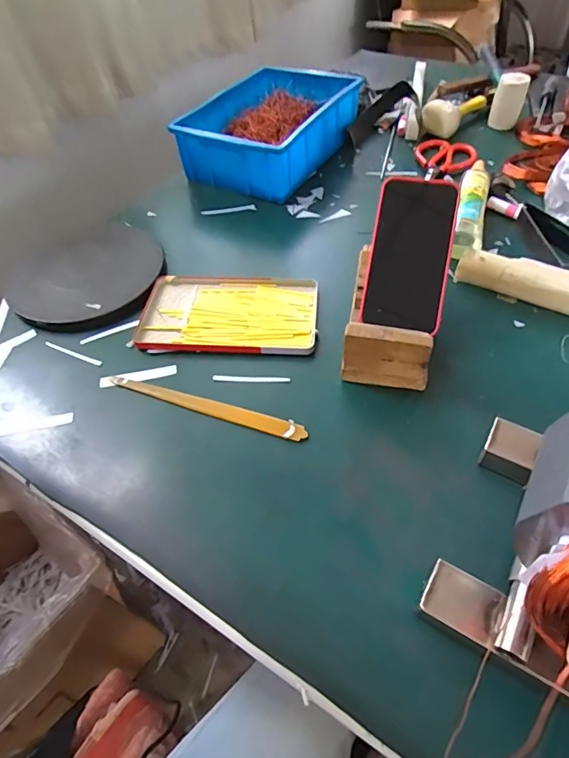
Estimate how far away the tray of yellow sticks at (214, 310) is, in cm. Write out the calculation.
Opposite edges: (141, 314), (317, 318)
Real size across the line of sight ≈ 20.8 cm
Apparent size = √((317 − 141)² + (318 − 314)²) = 176 px
Focal length ≈ 450 px
Distance = focal length × real size ÷ apparent size = 450 × 20.8 ÷ 176 = 53.2 cm
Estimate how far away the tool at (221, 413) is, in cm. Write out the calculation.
Opposite edges: (114, 384), (308, 435)
Real size across the line of sight ≈ 19.9 cm
Apparent size = √((308 − 114)² + (435 − 384)²) = 201 px
Distance = focal length × real size ÷ apparent size = 450 × 19.9 ÷ 201 = 44.6 cm
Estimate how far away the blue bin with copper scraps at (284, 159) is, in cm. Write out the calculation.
Opposite edges: (169, 124), (352, 123)
Real size across the line of sight ≈ 29.8 cm
Apparent size = √((352 − 169)² + (124 − 123)²) = 183 px
Distance = focal length × real size ÷ apparent size = 450 × 29.8 ÷ 183 = 73.3 cm
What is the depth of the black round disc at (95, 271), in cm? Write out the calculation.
Opposite edges: (14, 313), (162, 247)
Real size across the line of sight ≈ 21.1 cm
Apparent size = √((162 − 14)² + (313 − 247)²) = 162 px
Distance = focal length × real size ÷ apparent size = 450 × 21.1 ÷ 162 = 58.6 cm
